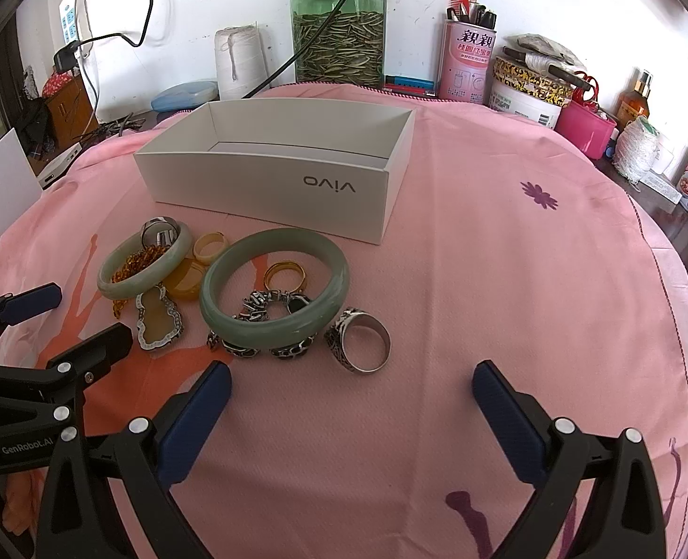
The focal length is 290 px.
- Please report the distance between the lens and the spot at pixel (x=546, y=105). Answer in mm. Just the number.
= 225
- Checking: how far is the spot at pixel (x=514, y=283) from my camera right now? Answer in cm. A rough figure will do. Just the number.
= 14
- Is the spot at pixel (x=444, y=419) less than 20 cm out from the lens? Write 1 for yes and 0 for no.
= 1
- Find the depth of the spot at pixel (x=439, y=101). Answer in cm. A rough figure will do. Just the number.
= 27
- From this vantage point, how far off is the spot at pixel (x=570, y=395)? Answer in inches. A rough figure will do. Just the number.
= 4
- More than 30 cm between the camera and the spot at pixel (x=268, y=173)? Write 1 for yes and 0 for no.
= 0
